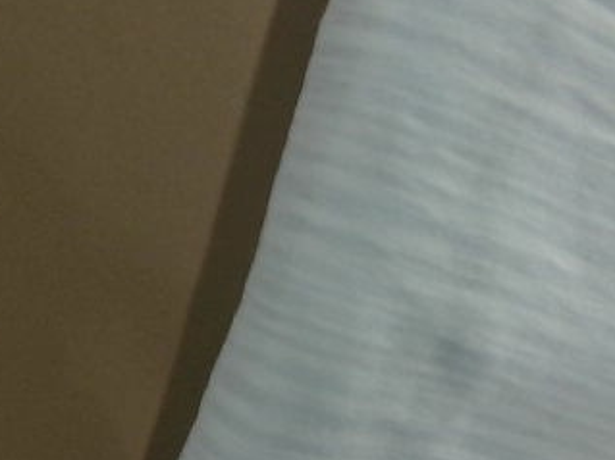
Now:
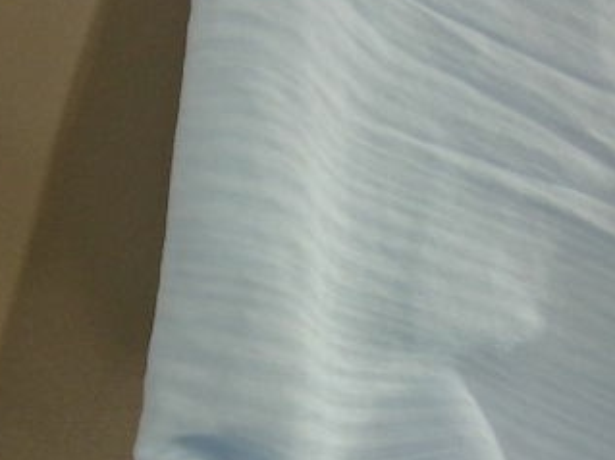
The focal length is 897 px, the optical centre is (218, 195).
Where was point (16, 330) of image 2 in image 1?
[172, 420]
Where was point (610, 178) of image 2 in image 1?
out of view
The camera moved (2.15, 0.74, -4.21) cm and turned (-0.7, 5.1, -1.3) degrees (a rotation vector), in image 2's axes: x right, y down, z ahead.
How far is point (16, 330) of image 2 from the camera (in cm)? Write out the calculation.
In image 1: (172, 420)
Lens distortion: small
With the camera's turn undone = (172, 420) rotated by (0.7, -5.1, 1.3) degrees = (87, 408)
Disparity in y = 408 - 330 = 78 px
Pixels from centre = 408 - 195 = 213 px
Depth = (focal length * move down - pixels from centre * move ahead) / disparity = (897 * 0.74 - 213 * (-4.21)) / 78 = (663.78 - (-896.73)) / 78 = 1560.51 / 78 = 20.0 cm
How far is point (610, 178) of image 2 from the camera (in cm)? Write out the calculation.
In image 1: out of view, so can't triangulate
Depth by eye: about 22.6 cm
